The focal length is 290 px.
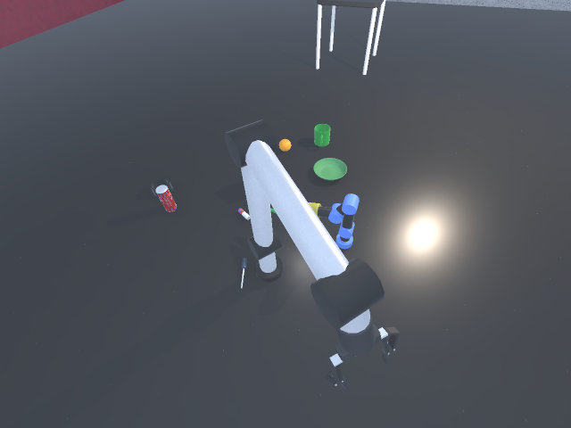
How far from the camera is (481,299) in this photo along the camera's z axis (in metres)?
1.025

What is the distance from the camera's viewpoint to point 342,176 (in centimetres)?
142.4

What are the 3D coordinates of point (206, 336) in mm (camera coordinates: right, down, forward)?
(-271, 421, 983)

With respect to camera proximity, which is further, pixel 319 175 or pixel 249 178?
pixel 319 175

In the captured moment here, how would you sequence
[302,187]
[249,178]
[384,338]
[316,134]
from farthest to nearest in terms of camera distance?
[316,134] → [302,187] → [249,178] → [384,338]

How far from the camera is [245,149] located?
61.5 centimetres

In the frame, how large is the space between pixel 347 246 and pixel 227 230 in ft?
1.735

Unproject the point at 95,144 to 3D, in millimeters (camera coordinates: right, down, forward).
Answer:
(-1173, -431, 1765)

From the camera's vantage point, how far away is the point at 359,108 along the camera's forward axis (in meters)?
1.898

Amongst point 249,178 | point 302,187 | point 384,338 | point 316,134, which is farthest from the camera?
point 316,134

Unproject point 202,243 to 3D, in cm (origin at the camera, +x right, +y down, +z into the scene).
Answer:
(-36.0, 12.9, 123.8)

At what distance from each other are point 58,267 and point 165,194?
51.9cm

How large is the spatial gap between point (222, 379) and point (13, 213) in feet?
4.432

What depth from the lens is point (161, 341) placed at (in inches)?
38.51

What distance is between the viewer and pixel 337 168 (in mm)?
1505

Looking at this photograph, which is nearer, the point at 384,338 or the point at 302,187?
the point at 384,338

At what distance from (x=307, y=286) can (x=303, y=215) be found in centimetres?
62.4

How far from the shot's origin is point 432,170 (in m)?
1.473

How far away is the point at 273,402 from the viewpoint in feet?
2.789

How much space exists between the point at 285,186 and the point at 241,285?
643mm

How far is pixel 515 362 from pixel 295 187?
3.021ft

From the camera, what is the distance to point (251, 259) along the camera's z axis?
46.34 inches

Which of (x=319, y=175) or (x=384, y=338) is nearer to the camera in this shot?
(x=384, y=338)
